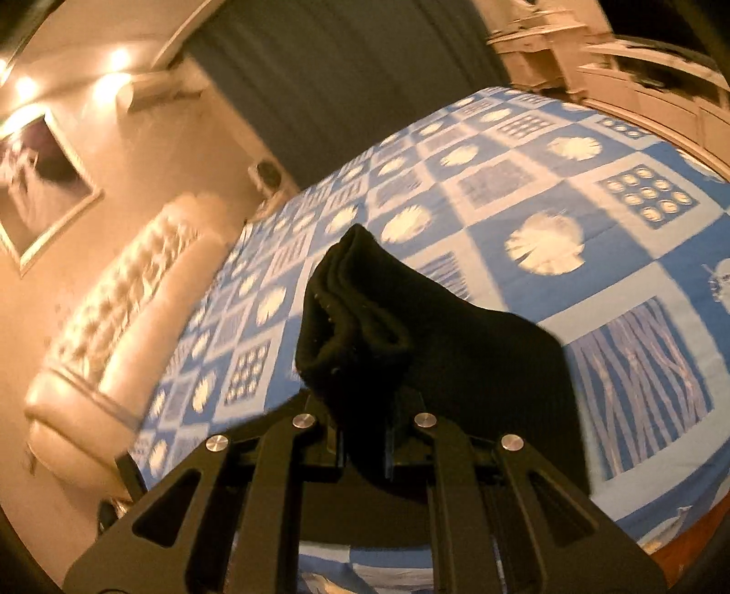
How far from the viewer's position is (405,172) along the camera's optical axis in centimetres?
88.3

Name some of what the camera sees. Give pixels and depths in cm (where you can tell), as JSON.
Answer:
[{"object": "air conditioner", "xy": [160, 89]}, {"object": "cream tufted headboard", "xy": [132, 297], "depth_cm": 110.4}]

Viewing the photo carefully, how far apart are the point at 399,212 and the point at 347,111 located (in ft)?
8.027

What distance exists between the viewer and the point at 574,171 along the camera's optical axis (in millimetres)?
403

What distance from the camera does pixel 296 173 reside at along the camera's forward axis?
2977 millimetres

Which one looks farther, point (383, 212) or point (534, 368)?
point (383, 212)

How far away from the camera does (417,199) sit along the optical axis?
27.45 inches

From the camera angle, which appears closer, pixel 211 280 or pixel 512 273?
pixel 512 273

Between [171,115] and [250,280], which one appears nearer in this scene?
[250,280]

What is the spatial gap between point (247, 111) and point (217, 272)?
2121 millimetres

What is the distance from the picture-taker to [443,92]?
224.3 centimetres

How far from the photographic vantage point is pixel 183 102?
2.115 m

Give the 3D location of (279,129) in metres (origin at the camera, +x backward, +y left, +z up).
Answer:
(-2.604, 0.945, 1.820)

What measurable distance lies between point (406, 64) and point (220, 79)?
6.726ft

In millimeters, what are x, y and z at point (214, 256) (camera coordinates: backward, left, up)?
(-1614, 977, 253)

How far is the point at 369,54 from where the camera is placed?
2017 mm

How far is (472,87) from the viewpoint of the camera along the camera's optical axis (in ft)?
7.073

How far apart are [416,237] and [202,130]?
300.7 cm
